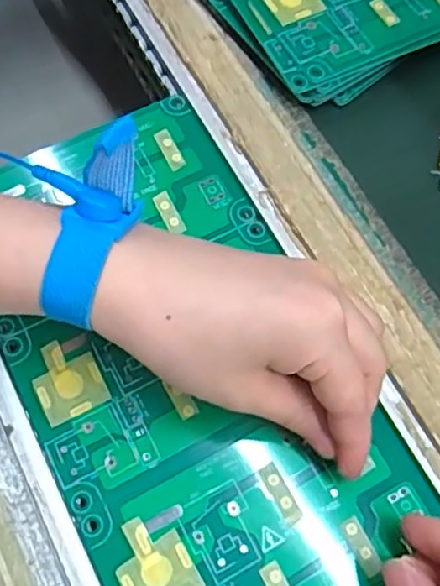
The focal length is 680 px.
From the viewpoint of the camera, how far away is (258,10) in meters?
0.340

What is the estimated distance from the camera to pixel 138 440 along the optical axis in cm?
29.4

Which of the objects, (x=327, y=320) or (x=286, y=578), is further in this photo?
(x=286, y=578)

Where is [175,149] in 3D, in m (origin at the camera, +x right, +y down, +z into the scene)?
(-0.023, -0.074, 0.343)

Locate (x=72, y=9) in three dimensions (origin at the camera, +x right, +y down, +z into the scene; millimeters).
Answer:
(-113, -217, 501)

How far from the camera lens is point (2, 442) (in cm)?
28.1

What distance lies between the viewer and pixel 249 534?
0.284 meters

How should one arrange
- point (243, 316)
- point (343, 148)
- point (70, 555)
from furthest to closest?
point (343, 148), point (70, 555), point (243, 316)

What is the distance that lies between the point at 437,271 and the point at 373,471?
0.314 feet

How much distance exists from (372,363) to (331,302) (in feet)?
0.150

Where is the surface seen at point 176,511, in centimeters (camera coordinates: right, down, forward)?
(-1.8, 9.0, 28.5)

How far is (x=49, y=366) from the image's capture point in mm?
303

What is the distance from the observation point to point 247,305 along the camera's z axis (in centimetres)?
23.9

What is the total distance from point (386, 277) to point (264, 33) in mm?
137

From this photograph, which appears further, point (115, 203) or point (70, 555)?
point (70, 555)

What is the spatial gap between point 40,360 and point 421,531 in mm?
172

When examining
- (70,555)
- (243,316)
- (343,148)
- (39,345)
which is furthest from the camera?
(343,148)

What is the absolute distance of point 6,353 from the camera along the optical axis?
0.996 feet

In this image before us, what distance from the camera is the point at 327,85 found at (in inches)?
12.92

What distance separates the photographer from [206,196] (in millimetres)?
336

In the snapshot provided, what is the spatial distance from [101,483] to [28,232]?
0.112 meters

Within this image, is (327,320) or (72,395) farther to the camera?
(72,395)

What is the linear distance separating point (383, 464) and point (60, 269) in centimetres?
16.1
